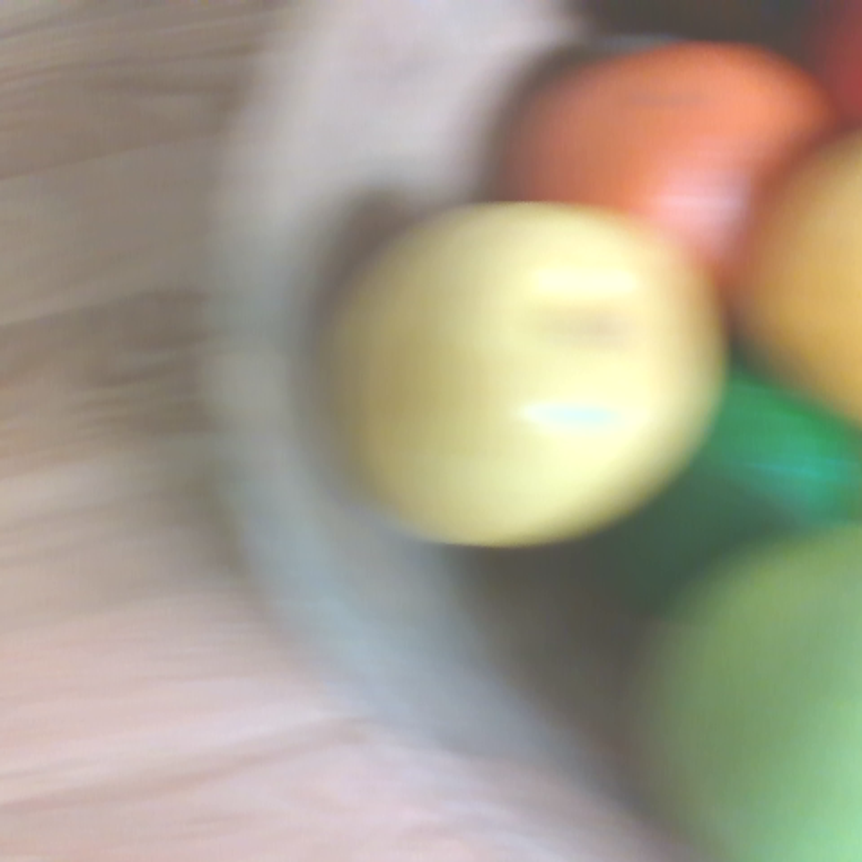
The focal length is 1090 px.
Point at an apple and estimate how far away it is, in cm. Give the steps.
Position in the image: (527, 354)
Endpoints: (524, 203), (524, 543)
Apparent size = 543 - 203 = 340 px
Physical size: about 7.9 cm
Distance from the camera = focal length * physical size / apparent size = 1090 * 7.9 / 340 = 25.3 cm
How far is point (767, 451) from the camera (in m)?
0.281
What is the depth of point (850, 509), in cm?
27.8
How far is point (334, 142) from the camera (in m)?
0.299
